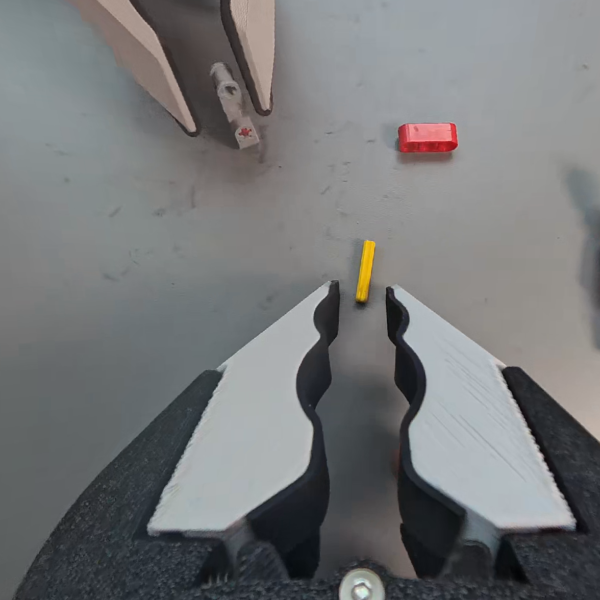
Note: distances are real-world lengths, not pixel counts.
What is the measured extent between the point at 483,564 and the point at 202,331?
12.3 cm

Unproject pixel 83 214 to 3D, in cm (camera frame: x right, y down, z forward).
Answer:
(-7.6, -3.0, 16.9)

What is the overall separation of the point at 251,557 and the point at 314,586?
0.038 ft

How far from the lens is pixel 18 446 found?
0.504 feet

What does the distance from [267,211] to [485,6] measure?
0.429ft

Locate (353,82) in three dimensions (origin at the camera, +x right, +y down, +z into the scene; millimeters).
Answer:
(24, -88, 173)

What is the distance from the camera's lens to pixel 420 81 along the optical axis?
0.559ft

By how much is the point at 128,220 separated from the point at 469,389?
13.8 cm

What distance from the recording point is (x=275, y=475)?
0.231ft

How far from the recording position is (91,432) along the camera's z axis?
153 millimetres

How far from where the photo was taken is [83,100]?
17.8 centimetres

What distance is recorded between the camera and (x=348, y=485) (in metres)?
0.141

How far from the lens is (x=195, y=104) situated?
175 millimetres

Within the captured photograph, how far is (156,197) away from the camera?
0.553 feet

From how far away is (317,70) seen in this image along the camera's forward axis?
175 mm

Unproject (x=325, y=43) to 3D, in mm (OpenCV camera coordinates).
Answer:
(13, -104, 177)
